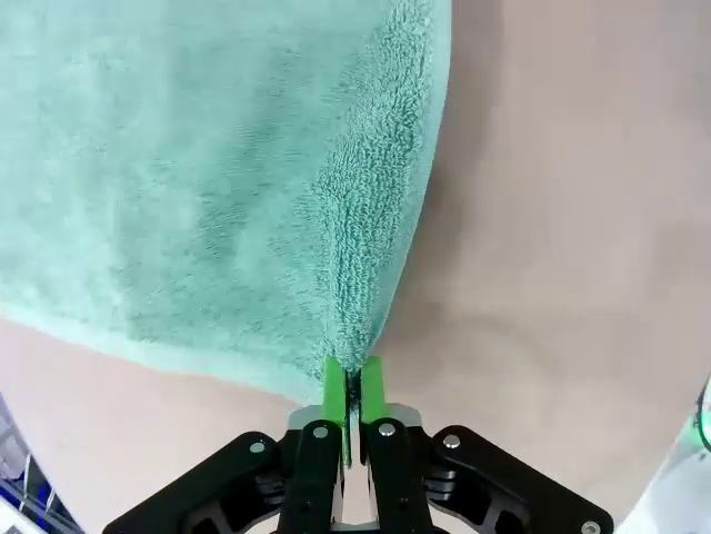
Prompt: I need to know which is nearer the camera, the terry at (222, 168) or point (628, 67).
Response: point (628, 67)

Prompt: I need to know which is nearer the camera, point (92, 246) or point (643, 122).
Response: point (643, 122)

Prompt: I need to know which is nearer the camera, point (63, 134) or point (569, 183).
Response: point (569, 183)

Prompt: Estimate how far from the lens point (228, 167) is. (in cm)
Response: 15.9 centimeters

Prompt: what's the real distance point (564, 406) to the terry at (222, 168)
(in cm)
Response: 19.1 centimeters

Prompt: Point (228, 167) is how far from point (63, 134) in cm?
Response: 11.1 centimeters

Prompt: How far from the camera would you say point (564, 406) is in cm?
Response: 16.9 centimeters

